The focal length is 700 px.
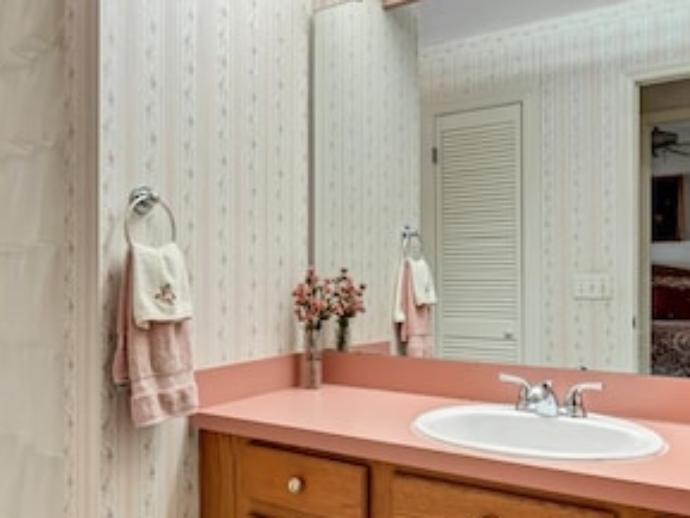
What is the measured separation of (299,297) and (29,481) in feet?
3.00

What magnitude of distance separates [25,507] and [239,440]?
0.59m

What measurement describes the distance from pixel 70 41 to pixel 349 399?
119 centimetres

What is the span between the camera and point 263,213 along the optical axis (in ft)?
6.77

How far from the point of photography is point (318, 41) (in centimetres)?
227

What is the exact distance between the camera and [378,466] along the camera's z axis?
1540mm

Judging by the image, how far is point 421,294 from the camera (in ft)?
6.89

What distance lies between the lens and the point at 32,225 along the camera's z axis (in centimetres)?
170

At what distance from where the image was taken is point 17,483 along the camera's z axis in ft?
5.69

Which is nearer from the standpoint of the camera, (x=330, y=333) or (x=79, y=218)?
(x=79, y=218)

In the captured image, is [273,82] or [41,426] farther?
[273,82]

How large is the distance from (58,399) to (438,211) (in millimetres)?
1184

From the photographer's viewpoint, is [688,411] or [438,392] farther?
[438,392]

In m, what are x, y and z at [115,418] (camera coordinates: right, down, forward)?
(-0.54, 0.38, 1.58)

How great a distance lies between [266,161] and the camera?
2.07 metres

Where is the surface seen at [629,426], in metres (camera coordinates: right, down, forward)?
(0.62, 0.37, 1.65)

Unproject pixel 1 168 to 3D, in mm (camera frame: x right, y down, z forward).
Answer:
(-927, -244, 1768)

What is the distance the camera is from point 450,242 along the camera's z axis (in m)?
2.09

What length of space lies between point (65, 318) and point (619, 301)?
1.37 meters

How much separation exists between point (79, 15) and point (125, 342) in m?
0.78

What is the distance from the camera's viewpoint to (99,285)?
1541 mm
